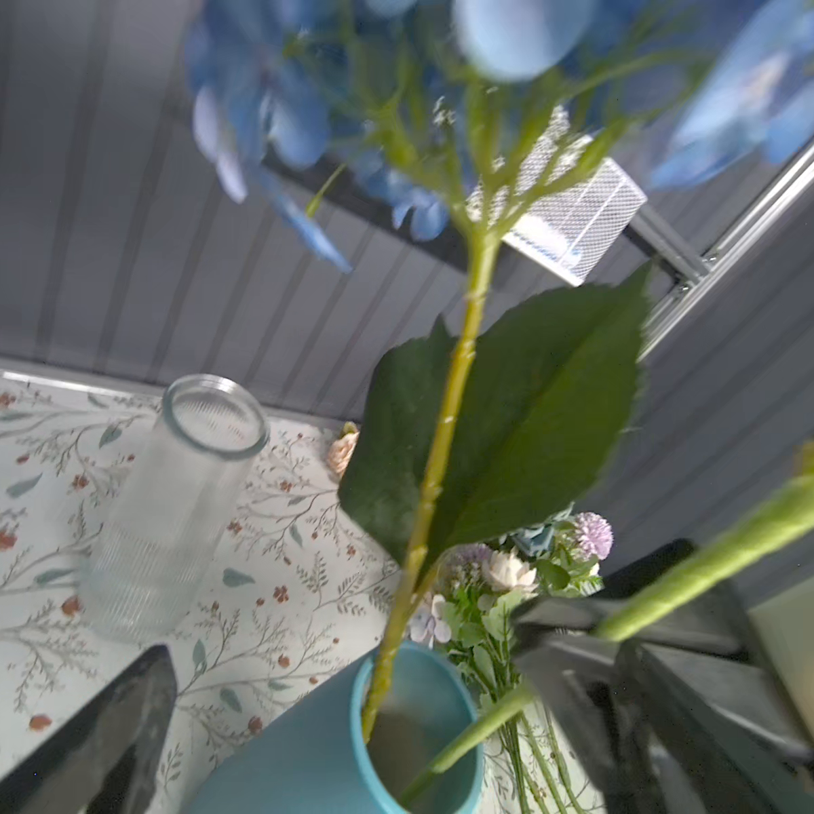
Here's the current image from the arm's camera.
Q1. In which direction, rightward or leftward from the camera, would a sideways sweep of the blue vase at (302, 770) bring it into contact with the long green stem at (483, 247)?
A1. rightward

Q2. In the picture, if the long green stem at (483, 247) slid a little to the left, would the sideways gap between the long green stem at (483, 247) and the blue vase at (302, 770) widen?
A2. no

